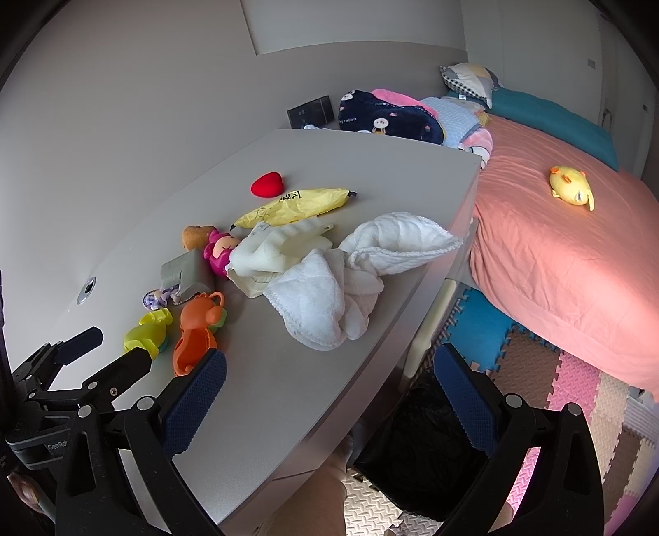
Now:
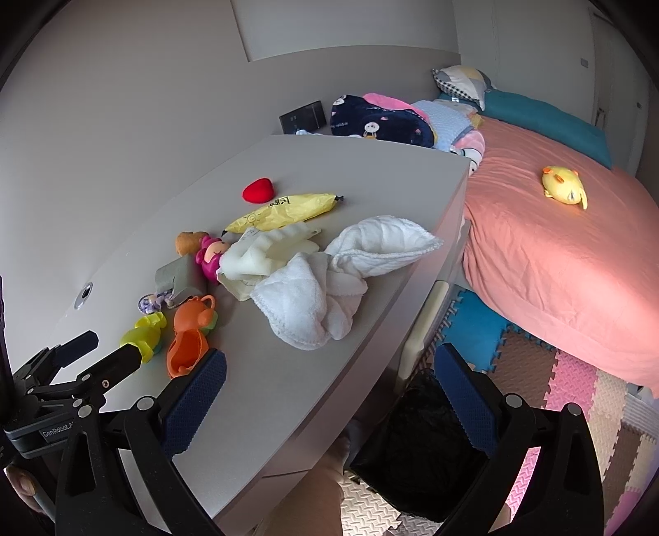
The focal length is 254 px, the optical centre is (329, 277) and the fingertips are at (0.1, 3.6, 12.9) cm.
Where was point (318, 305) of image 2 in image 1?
[337, 304]
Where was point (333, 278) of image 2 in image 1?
[351, 277]
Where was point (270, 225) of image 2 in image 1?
[281, 220]
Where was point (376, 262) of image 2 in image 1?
[395, 260]
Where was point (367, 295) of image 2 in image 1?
[383, 293]
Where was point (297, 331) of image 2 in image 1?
[315, 331]
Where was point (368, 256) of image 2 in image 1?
[387, 254]
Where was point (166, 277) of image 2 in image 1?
[172, 272]
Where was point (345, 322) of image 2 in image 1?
[362, 321]
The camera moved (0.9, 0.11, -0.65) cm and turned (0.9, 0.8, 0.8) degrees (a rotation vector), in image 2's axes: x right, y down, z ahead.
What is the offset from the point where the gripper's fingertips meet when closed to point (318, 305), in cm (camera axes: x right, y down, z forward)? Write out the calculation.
In image 1: (337, 304)
Lens distortion: small
Without the rotation = (337, 304) rotated by (-0.9, -0.8, -0.8) degrees = (334, 308)
Shift in x = 334 − 318 = 16 px
Pixels from centre = 334 − 329 = 5 px
Depth = (focal length × move right − pixels from centre × move ahead) / shift = (254 × 0.9 − 5 × (-0.65)) / 16 = (228.6 − (-3.25)) / 16 = 231.85 / 16 = 14.5 cm
Right of the camera = (x − centre x) × depth / focal length = (318 − 329) × 14.5 / 254 = -0.6 cm
Down from the camera = (y − centre y) × depth / focal length = (305 − 277) × 14.5 / 254 = 1.6 cm
Offset = (right, down, depth) − fingertips = (-0.6, 1.6, 14.5) − (0.1, 3.6, 12.9) = (-0.7, -2.0, 1.6) cm
Between the fingers? no
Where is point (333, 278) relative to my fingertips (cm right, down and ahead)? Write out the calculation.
In image 1: (351, 277)
Lens distortion: small
Without the rotation = (351, 277) rotated by (-0.9, -0.8, -0.8) degrees = (347, 281)
Shift in x = 347 − 333 = 14 px
Pixels from centre = 347 − 329 = 18 px
Depth = (focal length × move right − pixels from centre × move ahead) / shift = (254 × 0.9 − 18 × (-0.65)) / 14 = (228.6 − (-11.7)) / 14 = 240.3 / 14 = 17.2 cm
Right of the camera = (x − centre x) × depth / focal length = (333 − 329) × 17.2 / 254 = 0.3 cm
Down from the camera = (y − centre y) × depth / focal length = (278 − 277) × 17.2 / 254 = 0.1 cm
Offset = (right, down, depth) − fingertips = (0.3, 0.1, 17.2) − (0.1, 3.6, 12.9) = (0.2, -3.5, 4.3) cm
Between the fingers? no
